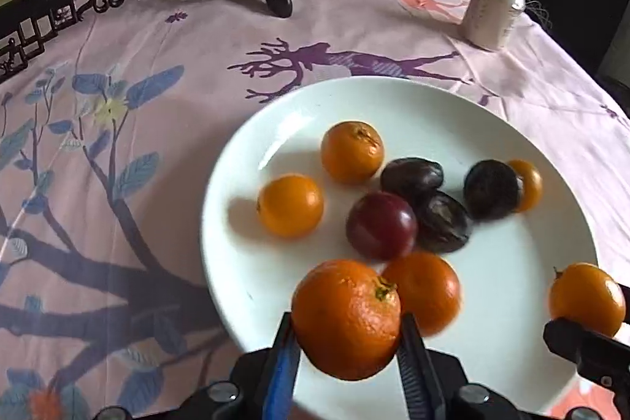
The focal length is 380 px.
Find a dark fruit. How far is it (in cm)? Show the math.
Position in the image: (382, 225)
Edge pixels: (346, 226), (417, 226)
Apparent size = 417 − 346 = 71 px
True size ≈ 3.9 cm
Depth = focal length × true size / apparent size = 380 × 3.9 / 71 = 20.9 cm
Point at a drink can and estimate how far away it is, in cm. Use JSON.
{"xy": [498, 1], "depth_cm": 35.8}
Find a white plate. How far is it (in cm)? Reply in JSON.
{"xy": [505, 267], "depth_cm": 23.5}
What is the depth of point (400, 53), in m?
0.36
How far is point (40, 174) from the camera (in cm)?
21.8
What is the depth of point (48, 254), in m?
0.19
